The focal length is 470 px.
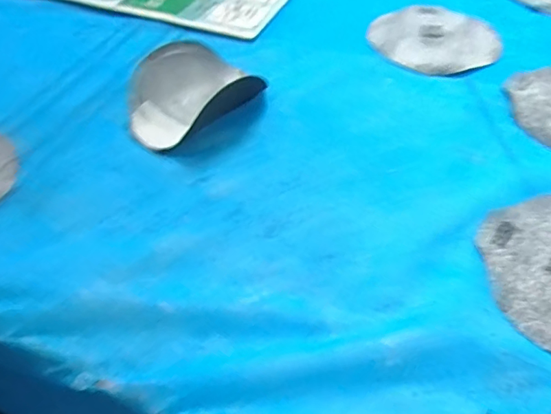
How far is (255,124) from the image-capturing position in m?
0.451

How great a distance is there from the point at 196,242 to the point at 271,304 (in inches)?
3.21

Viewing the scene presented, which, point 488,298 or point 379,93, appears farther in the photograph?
point 379,93

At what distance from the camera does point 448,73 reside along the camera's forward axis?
19.74 inches

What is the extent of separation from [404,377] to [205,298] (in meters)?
0.141

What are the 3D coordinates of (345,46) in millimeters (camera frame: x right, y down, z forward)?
(80, -184, 539)

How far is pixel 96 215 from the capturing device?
0.391 m

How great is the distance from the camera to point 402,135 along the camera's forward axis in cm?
43.5

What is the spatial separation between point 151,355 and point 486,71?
43.7cm

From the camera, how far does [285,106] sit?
460 mm

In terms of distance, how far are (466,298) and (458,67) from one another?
288 mm

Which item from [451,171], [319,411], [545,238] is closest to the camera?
[319,411]

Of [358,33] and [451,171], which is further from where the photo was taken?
[358,33]

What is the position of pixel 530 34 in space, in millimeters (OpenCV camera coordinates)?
(297, -201, 548)

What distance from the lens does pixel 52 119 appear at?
19.20 inches

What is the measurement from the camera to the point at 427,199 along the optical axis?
383mm

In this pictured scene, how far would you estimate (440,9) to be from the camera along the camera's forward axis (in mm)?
588

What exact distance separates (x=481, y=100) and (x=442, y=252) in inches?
7.83

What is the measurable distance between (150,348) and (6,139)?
0.281 metres

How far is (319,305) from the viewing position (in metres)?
0.328

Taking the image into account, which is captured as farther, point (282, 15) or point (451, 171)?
point (282, 15)

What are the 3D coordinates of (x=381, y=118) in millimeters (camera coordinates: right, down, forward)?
(102, -85, 452)

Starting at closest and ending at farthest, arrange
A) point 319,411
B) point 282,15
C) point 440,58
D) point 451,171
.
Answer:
point 319,411, point 451,171, point 440,58, point 282,15
